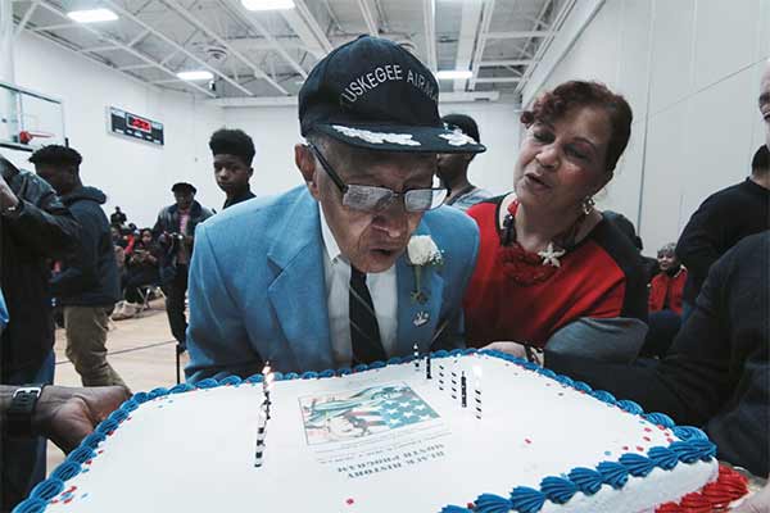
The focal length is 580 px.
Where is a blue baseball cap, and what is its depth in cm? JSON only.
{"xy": [377, 100], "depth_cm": 76.3}
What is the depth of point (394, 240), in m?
0.807
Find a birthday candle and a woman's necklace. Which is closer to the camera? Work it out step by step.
Birthday candle: at (261, 439), depth ≈ 64.6 cm
Woman's necklace: at (531, 258), depth ≈ 106.2 cm
Depths: 64.6 < 106.2
Closer: birthday candle
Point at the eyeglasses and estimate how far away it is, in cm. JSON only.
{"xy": [381, 194], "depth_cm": 75.8}
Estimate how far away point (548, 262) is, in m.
1.050
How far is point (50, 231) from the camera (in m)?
1.406
